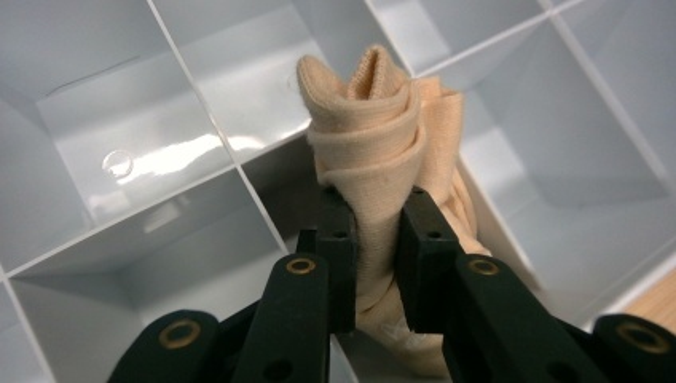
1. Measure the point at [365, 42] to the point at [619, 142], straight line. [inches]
4in
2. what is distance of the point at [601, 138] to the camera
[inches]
5in
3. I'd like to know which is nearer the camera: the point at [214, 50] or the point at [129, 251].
The point at [129, 251]
